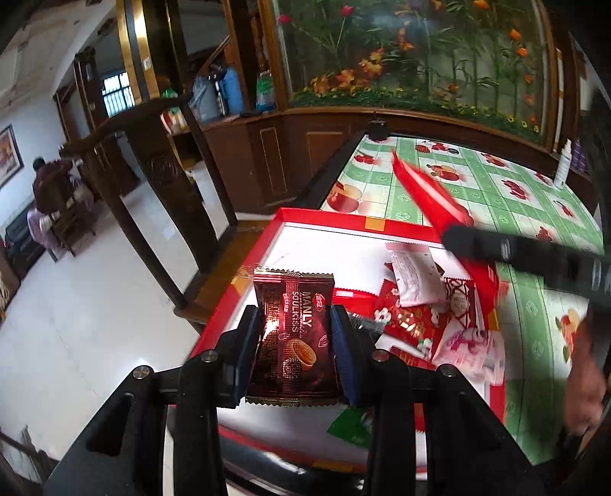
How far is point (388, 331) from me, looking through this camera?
0.18 m.

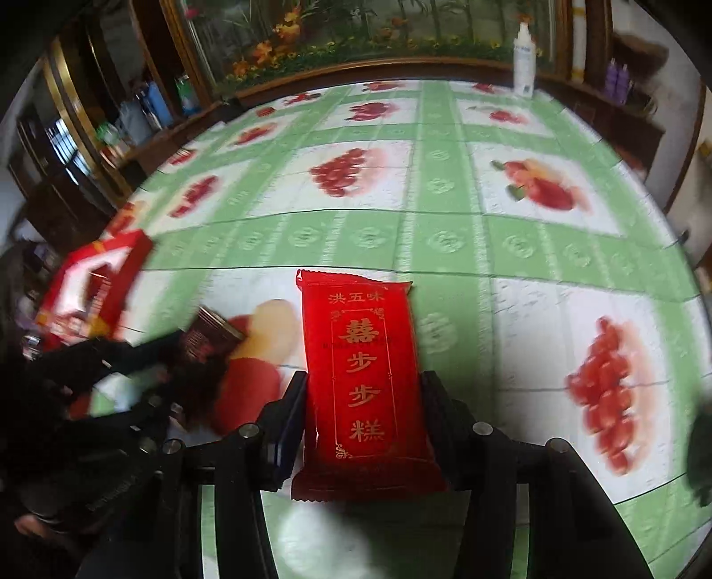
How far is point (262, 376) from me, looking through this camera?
0.14 m.

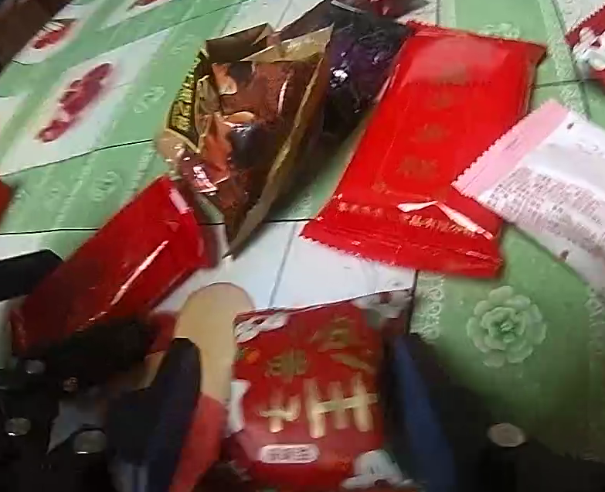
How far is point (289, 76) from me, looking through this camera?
0.15 m.

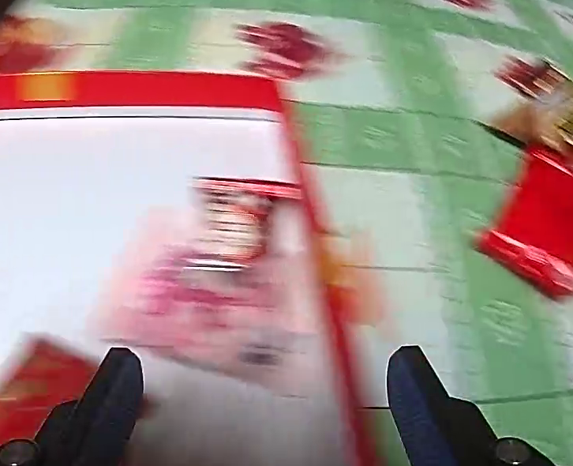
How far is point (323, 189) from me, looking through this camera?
0.25 m.

